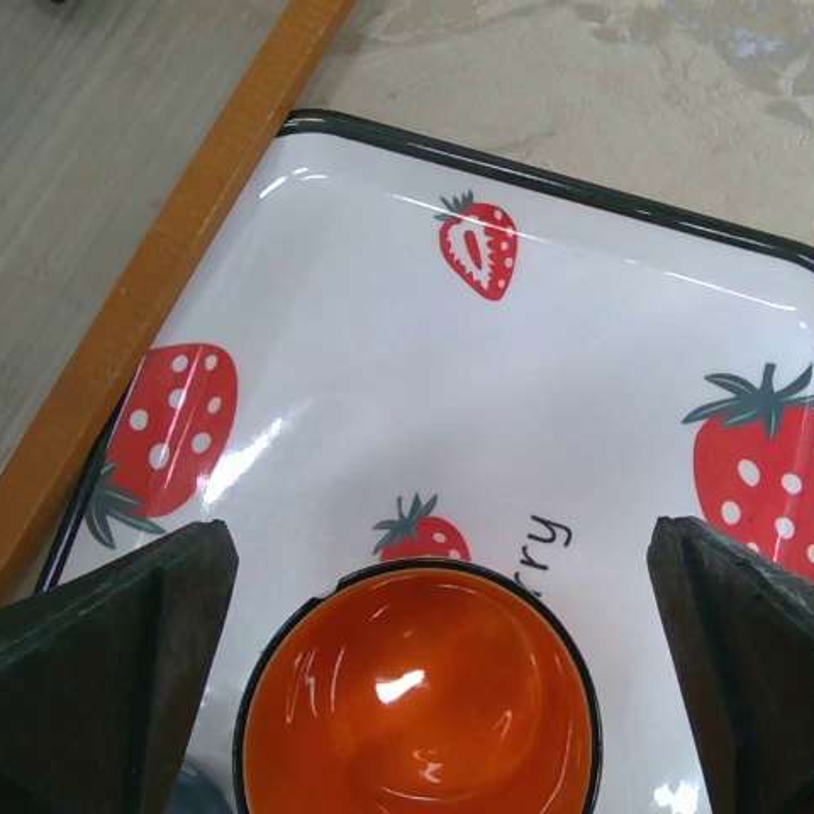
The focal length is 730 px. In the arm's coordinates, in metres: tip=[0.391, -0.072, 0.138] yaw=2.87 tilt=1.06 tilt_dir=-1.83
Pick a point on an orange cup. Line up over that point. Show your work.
Orange cup: pixel (419, 702)
Where the gripper would land: (465, 559)
Error right in the picture ~ -0.015 m
Error up in the picture ~ -0.049 m
Picture right, in the arm's axes = (cos(yaw), sin(yaw)) = (cos(2.87), sin(2.87)) = (-0.963, 0.268)
Picture up, in the arm's axes = (-sin(yaw), cos(yaw)) = (-0.268, -0.963)
Move = error right * picture right + error up * picture up = -0.015 * (-0.963, 0.268) + (-0.049) * (-0.268, -0.963) = (0.028, 0.043) m
New position = tip + move = (0.391, -0.072) + (0.028, 0.043) = (0.419, -0.029) m
Distance to move = sqrt(0.028**2 + 0.043**2) = 0.051 m
Lined up already (within 0.02 m)? 0.051 >= 0.02, so no
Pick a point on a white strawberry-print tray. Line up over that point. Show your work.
White strawberry-print tray: pixel (489, 363)
Where the gripper would land: (465, 559)
Error right in the picture ~ 0.009 m
Error up in the picture ~ 0.072 m
Picture right, in the arm's axes = (cos(yaw), sin(yaw)) = (cos(2.87), sin(2.87)) = (-0.963, 0.268)
Picture up, in the arm's axes = (-sin(yaw), cos(yaw)) = (-0.268, -0.963)
Move = error right * picture right + error up * picture up = 0.009 * (-0.963, 0.268) + 0.072 * (-0.268, -0.963) = (-0.028, -0.067) m
New position = tip + move = (0.391, -0.072) + (-0.028, -0.067) = (0.363, -0.139) m
Distance to move = sqrt((-0.028)**2 + (-0.067)**2) = 0.073 m
Lined up already (within 0.02 m)? 0.073 >= 0.02, so no
